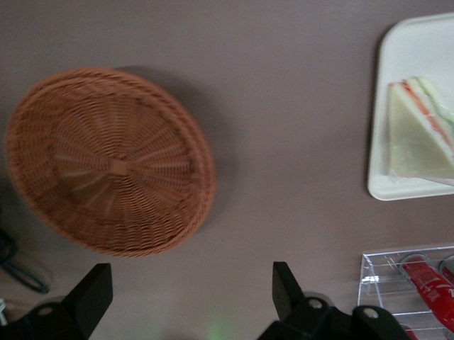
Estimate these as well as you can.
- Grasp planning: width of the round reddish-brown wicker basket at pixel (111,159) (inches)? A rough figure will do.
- 11 in
